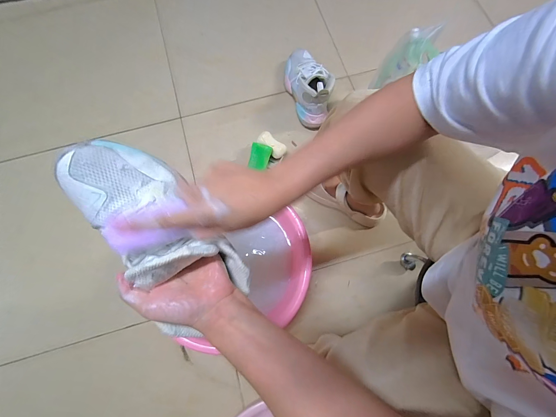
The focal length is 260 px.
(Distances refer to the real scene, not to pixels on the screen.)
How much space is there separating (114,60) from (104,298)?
3.072ft

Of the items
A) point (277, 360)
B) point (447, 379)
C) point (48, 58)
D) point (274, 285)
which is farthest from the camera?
point (48, 58)

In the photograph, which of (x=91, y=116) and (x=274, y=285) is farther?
(x=91, y=116)

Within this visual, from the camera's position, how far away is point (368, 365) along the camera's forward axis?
0.33 meters

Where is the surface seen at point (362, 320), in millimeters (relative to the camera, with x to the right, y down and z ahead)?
(236, 311, 738)

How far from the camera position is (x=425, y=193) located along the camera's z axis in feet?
1.28

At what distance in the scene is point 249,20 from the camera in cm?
99.8

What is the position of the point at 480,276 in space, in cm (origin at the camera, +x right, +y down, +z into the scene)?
(19.1, 6.5, 25.0)

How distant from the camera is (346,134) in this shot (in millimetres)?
295

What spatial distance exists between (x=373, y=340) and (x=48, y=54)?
1450 millimetres

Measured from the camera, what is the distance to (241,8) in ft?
3.33

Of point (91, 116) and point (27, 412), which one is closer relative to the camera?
point (27, 412)

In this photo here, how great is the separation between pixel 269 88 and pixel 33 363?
1054 millimetres

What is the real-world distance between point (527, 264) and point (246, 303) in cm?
25.5

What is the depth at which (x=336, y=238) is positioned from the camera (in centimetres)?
78.7

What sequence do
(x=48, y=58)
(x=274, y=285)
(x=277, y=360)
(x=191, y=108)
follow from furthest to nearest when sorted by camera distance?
(x=48, y=58) → (x=191, y=108) → (x=274, y=285) → (x=277, y=360)

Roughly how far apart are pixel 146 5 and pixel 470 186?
1.29m

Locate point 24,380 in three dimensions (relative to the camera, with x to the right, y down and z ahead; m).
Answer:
(-0.656, 0.445, 0.692)

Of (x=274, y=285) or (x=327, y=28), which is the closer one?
(x=274, y=285)

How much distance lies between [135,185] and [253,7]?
1013 millimetres

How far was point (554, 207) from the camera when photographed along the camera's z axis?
18.8 cm

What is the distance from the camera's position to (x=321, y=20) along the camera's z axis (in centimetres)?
106.0

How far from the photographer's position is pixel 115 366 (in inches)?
27.54
